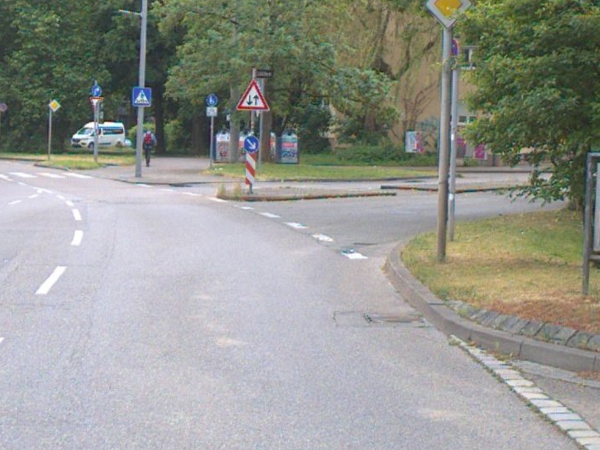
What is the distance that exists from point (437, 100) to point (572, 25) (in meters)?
61.4

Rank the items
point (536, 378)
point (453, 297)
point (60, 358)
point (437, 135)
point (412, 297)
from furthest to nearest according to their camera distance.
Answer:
point (437, 135) > point (412, 297) > point (453, 297) > point (60, 358) > point (536, 378)

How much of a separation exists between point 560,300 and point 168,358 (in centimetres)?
336

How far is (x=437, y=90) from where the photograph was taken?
75.5m

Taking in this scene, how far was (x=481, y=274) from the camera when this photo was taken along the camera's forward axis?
14.1 m

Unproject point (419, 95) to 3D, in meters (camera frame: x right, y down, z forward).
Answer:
(6.63, -6.88, 75.90)

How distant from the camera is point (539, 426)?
24.9 ft

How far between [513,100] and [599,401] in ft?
23.6

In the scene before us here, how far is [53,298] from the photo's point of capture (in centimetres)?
1315

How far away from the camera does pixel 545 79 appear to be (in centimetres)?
1433

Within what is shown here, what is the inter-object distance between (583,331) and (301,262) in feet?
25.9

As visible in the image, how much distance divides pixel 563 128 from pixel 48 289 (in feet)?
18.3

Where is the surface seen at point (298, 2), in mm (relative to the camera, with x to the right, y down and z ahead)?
(-49, -8157, 52100)

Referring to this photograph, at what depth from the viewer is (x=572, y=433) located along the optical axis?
7350mm

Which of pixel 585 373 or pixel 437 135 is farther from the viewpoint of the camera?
pixel 437 135

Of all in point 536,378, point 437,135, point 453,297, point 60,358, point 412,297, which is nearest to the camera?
point 536,378

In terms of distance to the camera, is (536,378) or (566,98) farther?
(566,98)

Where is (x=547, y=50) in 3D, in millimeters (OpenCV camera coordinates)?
(2657, -1788, 14682)

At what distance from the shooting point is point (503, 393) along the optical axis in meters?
8.51

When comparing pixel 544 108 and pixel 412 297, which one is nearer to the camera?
pixel 412 297

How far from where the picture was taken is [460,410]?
26.3ft

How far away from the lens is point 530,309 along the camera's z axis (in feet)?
35.5

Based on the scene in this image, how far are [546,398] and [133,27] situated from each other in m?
70.8
